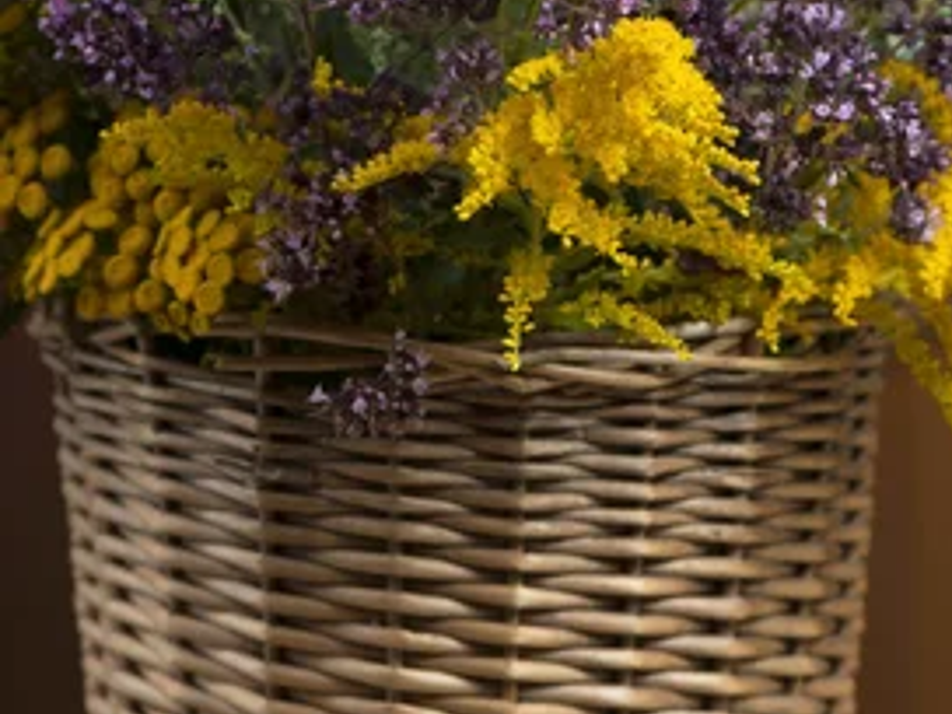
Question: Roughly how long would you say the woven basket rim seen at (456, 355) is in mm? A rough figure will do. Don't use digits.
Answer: two hundred thirteen millimetres

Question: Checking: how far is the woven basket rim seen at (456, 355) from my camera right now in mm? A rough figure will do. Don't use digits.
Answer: nine hundred ninety-six millimetres

